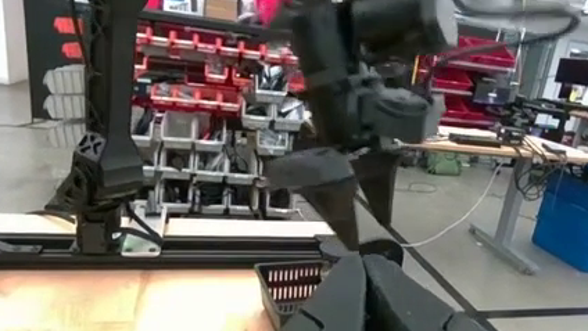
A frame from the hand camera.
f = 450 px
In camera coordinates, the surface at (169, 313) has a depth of 0.53 m.
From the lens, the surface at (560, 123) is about 4.50 m away.
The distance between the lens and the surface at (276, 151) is 2.28 m.
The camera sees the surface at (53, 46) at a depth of 4.30 m.
